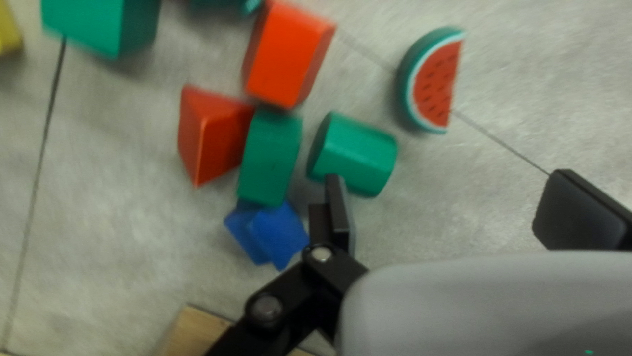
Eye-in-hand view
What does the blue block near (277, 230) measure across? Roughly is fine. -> 3 cm.
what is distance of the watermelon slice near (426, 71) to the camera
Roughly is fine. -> 18 cm.
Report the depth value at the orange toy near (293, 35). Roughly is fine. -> 16 cm.
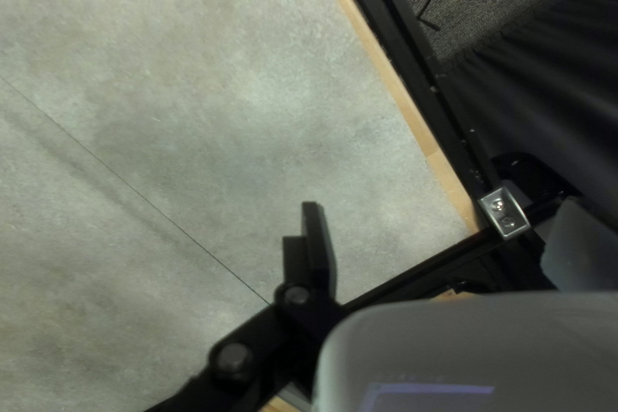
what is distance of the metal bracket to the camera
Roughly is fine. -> 28 cm.
